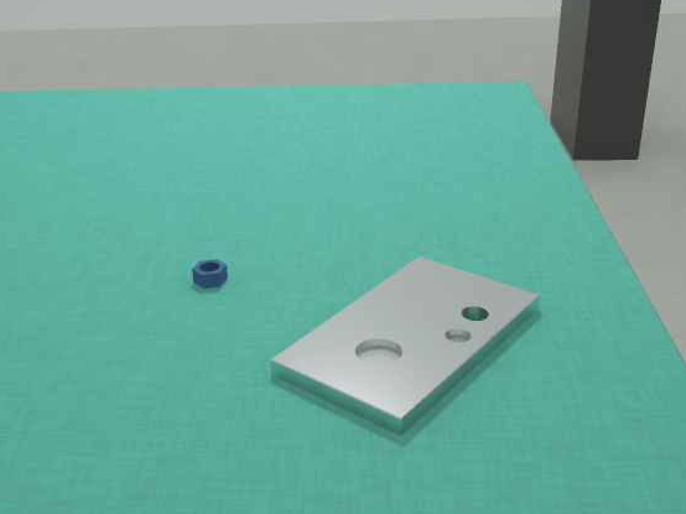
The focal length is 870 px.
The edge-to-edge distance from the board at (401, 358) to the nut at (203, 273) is 73 mm.
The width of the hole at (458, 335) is 11 mm.
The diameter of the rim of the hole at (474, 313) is 13 mm.
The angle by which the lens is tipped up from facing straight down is 62 degrees.
